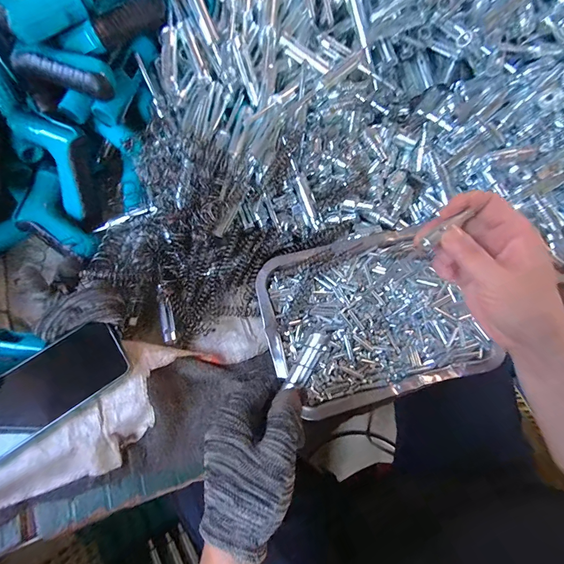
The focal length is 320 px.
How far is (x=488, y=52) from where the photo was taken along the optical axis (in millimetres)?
401

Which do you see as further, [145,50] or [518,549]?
[518,549]

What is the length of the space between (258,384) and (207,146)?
11.87 inches

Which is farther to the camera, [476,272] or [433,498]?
[433,498]

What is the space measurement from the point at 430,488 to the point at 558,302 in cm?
44.0

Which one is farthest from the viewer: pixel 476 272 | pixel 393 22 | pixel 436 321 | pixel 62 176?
pixel 393 22

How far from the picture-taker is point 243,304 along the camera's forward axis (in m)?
0.39

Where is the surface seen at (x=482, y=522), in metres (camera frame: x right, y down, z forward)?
(0.309, 0.370, 0.493)

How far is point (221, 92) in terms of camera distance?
1.361 ft

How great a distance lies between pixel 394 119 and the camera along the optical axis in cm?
45.6

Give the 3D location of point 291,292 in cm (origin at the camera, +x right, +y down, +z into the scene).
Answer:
(1.2, 1.2, 37.7)

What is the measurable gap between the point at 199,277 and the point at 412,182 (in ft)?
1.06

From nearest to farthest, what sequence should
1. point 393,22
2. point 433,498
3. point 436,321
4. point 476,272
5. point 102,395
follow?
point 476,272 → point 102,395 → point 436,321 → point 393,22 → point 433,498

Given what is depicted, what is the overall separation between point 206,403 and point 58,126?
14.61 inches

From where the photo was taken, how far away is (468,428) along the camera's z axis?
0.53m

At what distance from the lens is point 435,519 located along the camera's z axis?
0.52 m

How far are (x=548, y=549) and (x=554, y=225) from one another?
445 millimetres

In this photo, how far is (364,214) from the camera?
0.42m

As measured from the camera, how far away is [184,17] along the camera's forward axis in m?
0.40

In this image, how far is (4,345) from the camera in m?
0.36

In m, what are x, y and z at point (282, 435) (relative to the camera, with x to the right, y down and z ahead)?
(0.001, 0.108, 0.225)

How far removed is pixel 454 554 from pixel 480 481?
0.368 feet

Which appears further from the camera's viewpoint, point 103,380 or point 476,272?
point 103,380
